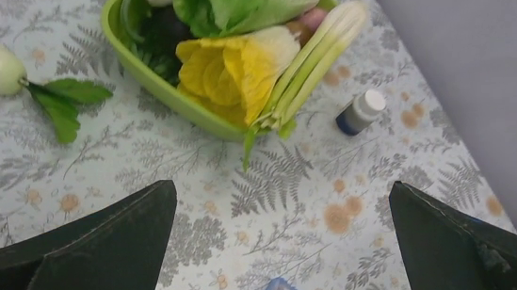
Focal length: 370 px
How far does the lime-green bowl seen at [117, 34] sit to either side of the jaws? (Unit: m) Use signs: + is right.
-0.224
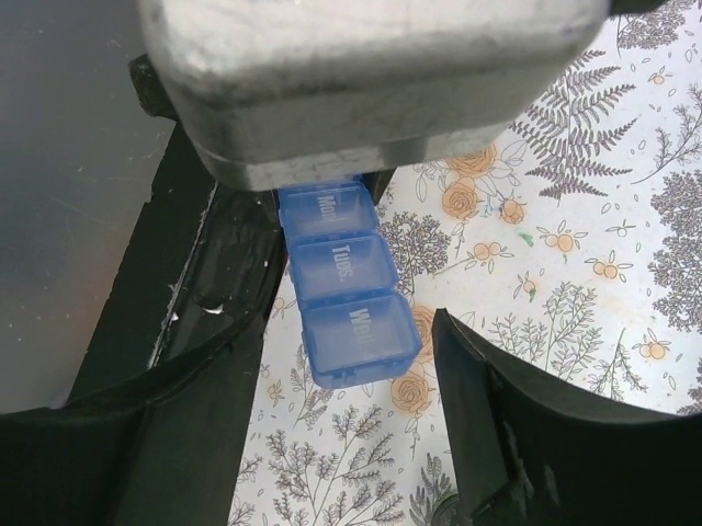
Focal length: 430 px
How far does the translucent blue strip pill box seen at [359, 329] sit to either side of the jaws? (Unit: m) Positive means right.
0.004
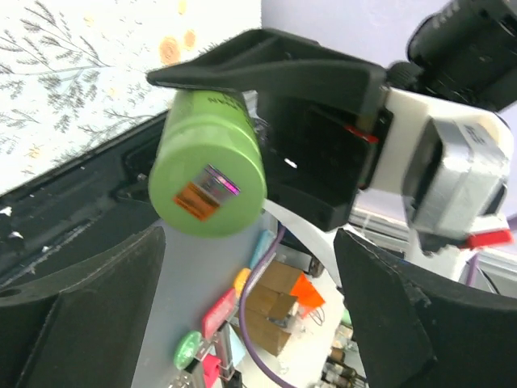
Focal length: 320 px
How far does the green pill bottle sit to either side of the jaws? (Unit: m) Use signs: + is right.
-0.017
